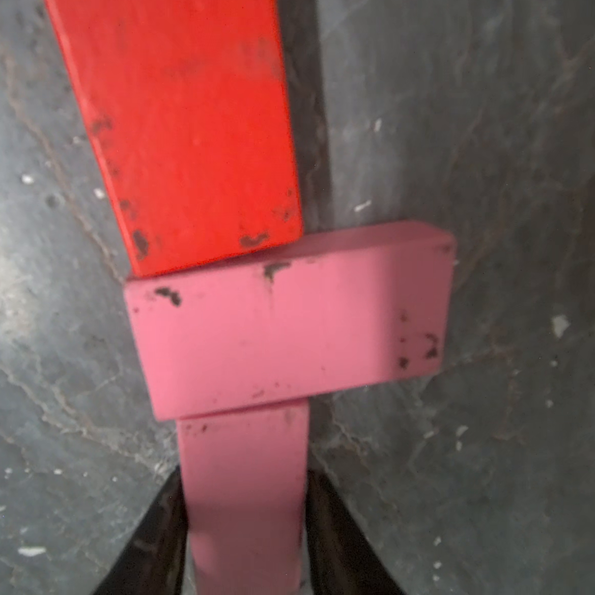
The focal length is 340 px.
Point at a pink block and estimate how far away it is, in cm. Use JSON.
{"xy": [245, 512], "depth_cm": 7.9}
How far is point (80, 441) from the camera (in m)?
0.088
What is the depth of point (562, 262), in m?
0.087
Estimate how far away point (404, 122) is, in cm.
7.0
